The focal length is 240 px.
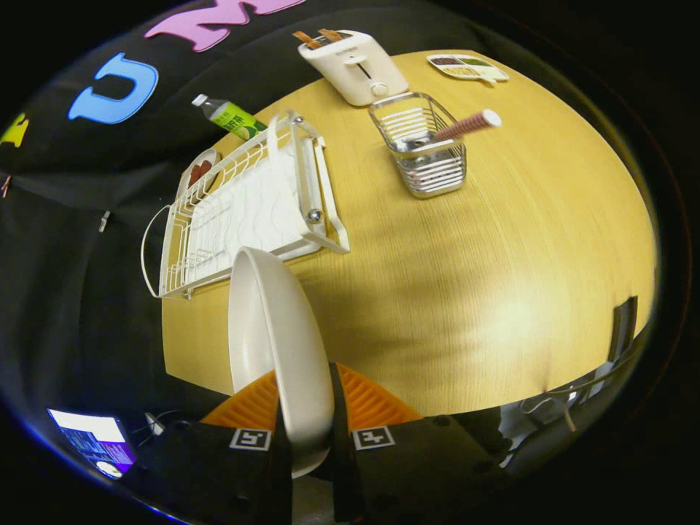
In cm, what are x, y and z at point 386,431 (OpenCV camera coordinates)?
(1.6, 6.7, 6.3)

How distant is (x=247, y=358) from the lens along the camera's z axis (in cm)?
22.7

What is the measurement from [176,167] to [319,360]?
999mm

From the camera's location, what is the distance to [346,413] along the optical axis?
0.269 feet

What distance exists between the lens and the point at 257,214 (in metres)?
0.377

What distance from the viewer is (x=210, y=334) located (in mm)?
393

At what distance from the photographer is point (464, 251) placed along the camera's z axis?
234 mm

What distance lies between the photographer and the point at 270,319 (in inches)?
3.77

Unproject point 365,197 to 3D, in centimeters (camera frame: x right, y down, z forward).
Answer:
(2.2, -9.7, 30.4)

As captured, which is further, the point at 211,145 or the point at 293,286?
the point at 211,145

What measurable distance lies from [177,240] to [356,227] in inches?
20.77

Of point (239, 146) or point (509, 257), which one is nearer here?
point (509, 257)

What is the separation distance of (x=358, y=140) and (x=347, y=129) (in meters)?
0.044

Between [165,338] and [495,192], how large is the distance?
0.807 meters

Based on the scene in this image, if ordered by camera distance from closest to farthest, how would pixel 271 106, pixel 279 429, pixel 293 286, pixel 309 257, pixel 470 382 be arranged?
pixel 279 429 < pixel 293 286 < pixel 470 382 < pixel 309 257 < pixel 271 106

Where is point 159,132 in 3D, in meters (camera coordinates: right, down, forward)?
(-0.594, -0.515, 0.476)

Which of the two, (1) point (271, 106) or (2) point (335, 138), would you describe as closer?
(2) point (335, 138)

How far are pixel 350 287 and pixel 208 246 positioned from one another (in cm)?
33.5

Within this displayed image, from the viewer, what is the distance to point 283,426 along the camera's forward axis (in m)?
0.069

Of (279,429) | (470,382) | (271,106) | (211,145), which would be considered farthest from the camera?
(211,145)

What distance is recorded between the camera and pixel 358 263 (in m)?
0.288

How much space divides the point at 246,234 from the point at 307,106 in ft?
1.184

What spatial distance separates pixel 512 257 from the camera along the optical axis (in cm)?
20.8
